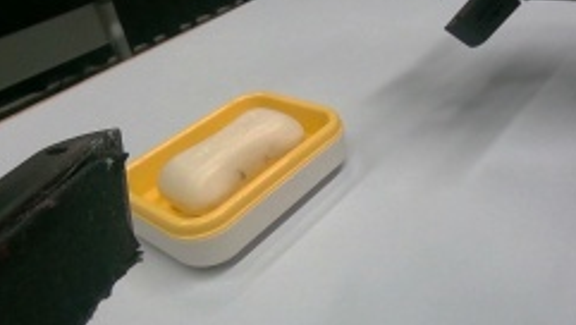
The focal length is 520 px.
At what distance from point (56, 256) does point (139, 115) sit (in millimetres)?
407

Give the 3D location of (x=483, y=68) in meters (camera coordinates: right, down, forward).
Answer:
(0.163, -0.078, 0.416)

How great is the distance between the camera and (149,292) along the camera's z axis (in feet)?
0.930

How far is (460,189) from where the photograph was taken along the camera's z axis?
0.981ft

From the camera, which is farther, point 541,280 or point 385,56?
point 385,56

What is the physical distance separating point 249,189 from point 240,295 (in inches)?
2.11

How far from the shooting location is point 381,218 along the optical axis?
29.3 cm

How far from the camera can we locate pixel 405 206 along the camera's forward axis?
11.71 inches

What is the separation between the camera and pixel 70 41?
1898 millimetres

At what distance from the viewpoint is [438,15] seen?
1.740 feet

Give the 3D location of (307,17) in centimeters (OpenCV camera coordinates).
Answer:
(2.3, -17.0, 60.1)

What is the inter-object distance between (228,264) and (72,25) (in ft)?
6.012

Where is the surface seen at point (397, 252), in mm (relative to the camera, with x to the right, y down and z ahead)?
(58, 47, 270)

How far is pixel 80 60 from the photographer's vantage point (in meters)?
2.136

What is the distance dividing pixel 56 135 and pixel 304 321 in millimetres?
317

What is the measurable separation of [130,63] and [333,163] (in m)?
0.348

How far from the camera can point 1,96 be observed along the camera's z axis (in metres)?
2.058

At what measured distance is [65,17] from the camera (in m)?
1.859

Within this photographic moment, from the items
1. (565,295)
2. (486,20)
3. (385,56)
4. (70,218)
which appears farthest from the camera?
(385,56)

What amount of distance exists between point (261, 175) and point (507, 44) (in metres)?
0.284

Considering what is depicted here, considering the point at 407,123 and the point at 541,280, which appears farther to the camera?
the point at 407,123

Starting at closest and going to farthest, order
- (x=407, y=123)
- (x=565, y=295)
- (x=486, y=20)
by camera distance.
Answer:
(x=565, y=295), (x=486, y=20), (x=407, y=123)

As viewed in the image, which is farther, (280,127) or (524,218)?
(280,127)
